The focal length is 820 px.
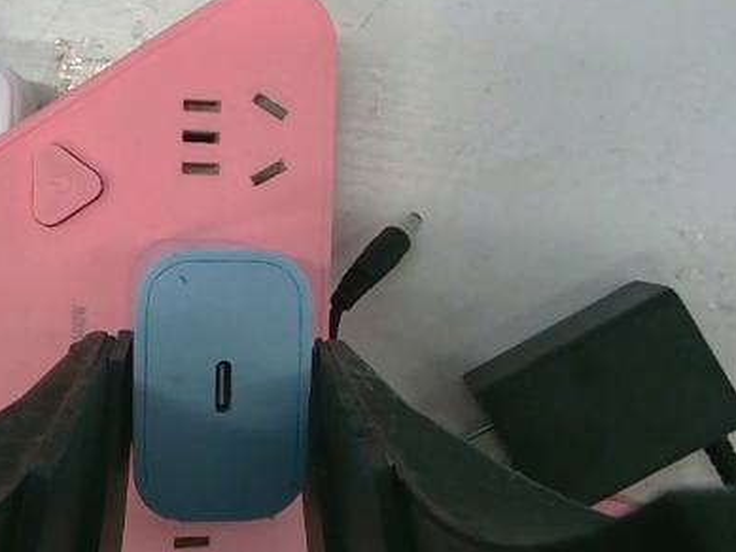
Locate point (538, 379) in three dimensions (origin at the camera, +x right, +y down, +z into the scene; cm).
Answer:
(3.6, 2.3, 19.0)

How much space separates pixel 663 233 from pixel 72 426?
0.163 m

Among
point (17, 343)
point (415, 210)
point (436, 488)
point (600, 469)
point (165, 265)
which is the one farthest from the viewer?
point (415, 210)

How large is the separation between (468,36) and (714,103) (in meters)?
0.061

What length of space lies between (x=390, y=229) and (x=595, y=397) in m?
0.061

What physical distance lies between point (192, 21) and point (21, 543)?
117 mm

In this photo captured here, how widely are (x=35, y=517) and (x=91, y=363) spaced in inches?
1.97

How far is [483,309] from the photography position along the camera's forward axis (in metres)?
0.214

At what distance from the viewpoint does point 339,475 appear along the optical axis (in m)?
0.104

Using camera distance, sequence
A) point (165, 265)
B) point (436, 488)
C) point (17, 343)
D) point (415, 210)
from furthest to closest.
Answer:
point (415, 210) > point (17, 343) > point (165, 265) > point (436, 488)

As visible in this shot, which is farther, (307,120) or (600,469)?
(600,469)

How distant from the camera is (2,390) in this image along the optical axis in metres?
0.155

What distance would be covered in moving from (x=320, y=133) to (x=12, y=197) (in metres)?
0.063

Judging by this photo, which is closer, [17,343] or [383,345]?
[17,343]

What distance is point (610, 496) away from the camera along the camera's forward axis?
0.630 ft

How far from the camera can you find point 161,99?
15.8 cm

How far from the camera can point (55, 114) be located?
152mm

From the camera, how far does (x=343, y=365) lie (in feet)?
0.407

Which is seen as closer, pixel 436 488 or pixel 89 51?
pixel 436 488

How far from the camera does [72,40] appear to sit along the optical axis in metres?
0.203

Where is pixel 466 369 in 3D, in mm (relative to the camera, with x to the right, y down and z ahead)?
(24, 23, 215)

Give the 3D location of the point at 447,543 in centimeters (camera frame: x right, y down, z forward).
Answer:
(0.5, 1.9, 6.0)

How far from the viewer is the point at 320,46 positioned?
16.7 cm
